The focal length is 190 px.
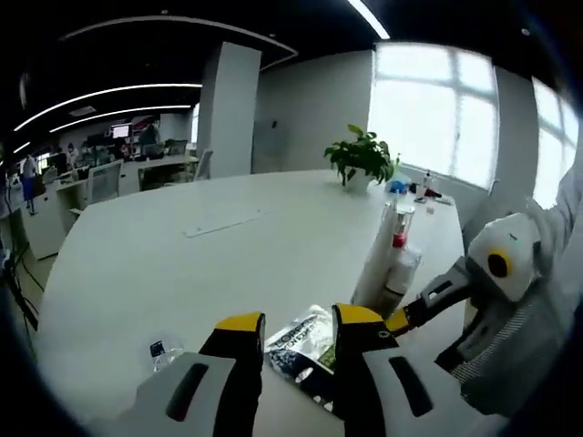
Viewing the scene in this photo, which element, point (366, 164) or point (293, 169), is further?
point (293, 169)

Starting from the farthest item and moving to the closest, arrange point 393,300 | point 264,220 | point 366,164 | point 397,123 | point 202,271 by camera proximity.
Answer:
point 397,123 → point 366,164 → point 264,220 → point 202,271 → point 393,300

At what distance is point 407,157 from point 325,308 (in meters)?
2.399

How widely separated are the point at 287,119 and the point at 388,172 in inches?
106.40

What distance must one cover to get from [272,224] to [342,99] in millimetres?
2632

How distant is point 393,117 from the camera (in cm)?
200.5

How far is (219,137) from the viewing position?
2.561 m

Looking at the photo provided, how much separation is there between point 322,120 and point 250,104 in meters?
1.214

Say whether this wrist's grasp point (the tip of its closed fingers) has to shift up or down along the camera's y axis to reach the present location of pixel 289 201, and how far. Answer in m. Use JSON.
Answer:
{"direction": "up", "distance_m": 0.112}

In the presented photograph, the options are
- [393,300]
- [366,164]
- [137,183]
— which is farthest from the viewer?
[137,183]

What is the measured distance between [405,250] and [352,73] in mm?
2956

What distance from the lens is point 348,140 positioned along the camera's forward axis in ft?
8.161

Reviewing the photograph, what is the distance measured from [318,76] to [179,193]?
9.662 ft

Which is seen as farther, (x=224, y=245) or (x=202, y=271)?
(x=224, y=245)

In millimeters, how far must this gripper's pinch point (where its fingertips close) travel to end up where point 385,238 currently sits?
104

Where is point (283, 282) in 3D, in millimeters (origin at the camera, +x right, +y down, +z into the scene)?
(-21, 110, 316)

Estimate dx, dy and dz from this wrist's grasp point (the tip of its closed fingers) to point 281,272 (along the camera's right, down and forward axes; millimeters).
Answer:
(-23, 48, 216)

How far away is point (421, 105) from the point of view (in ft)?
5.567

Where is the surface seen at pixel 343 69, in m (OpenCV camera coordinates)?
(0.708, -2.209, 2.185)

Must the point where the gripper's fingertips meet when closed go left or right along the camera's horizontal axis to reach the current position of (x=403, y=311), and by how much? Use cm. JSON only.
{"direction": "right", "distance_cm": 10.5}

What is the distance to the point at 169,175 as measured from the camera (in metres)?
2.625

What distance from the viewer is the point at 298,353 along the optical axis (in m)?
0.189

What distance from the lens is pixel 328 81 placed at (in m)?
2.410

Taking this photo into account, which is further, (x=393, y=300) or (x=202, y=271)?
(x=202, y=271)

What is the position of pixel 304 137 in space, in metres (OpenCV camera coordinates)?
(0.137, -1.322, 2.959)

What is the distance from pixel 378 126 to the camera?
7.180ft

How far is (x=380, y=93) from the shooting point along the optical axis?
2.010 metres
